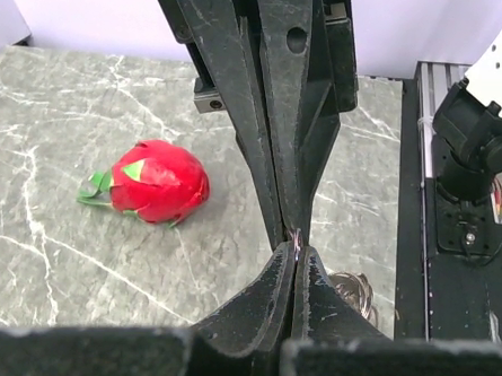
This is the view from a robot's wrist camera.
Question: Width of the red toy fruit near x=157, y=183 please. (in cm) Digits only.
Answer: 10.4

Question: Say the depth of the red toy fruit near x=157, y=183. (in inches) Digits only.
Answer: 18.3

